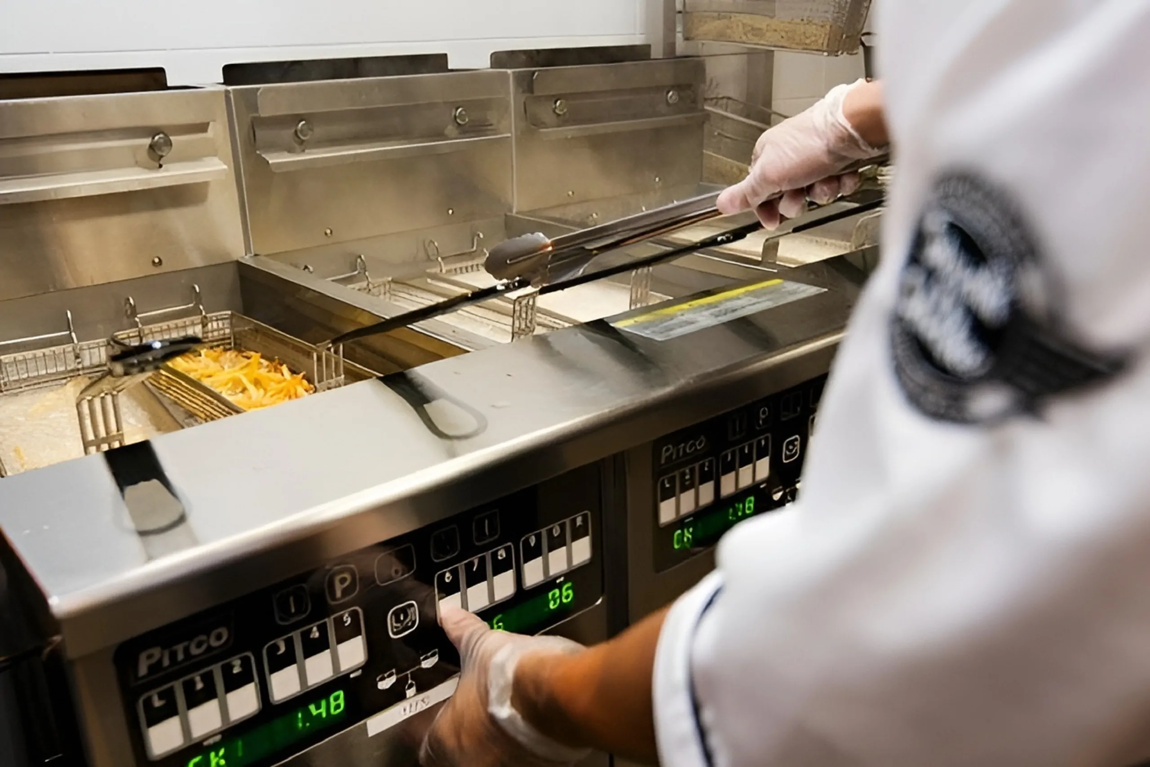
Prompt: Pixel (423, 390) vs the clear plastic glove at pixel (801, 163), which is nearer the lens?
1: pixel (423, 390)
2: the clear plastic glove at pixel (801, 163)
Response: 1

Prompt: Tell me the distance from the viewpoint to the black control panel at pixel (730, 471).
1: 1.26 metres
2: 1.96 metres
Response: 1

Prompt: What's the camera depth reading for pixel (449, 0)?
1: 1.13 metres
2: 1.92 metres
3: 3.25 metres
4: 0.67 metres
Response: 2

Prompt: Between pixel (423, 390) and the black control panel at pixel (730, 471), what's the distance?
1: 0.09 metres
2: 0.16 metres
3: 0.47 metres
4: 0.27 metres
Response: 4

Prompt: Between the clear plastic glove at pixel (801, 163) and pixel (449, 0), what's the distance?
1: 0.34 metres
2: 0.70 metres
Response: 2

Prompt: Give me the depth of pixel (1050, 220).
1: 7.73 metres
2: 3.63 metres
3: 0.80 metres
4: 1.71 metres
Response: 3

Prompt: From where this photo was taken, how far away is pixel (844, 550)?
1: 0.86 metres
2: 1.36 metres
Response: 1

